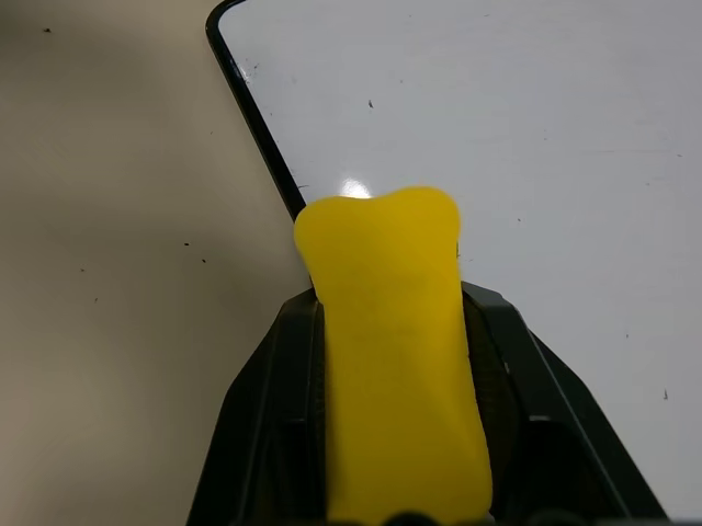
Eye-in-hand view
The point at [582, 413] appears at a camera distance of six centimetres.
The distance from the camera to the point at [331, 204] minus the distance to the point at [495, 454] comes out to two centimetres.
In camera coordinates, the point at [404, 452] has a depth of seven centimetres.
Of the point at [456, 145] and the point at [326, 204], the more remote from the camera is the point at [456, 145].
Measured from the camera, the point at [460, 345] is eight centimetres away.
